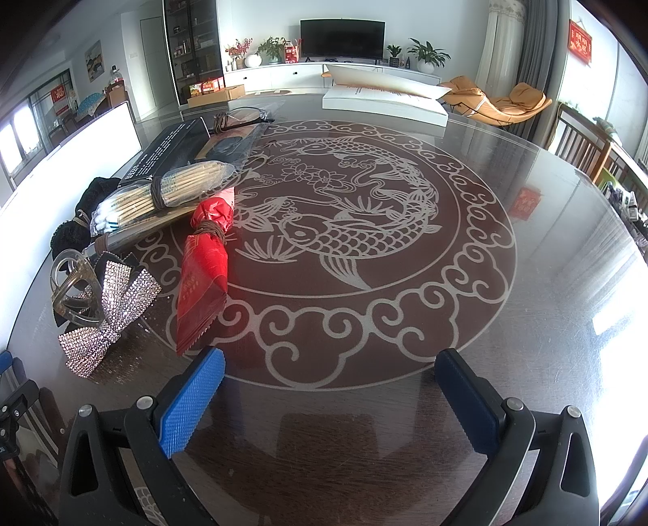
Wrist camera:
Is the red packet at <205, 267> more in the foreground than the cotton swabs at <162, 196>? Yes.
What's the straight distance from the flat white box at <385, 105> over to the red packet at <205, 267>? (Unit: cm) 36.6 centimetres.
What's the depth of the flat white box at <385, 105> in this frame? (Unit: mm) 312 millimetres.
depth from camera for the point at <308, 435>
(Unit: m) 0.091 metres.
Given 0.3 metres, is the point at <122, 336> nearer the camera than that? Yes.
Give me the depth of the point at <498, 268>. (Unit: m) 0.144 metres.
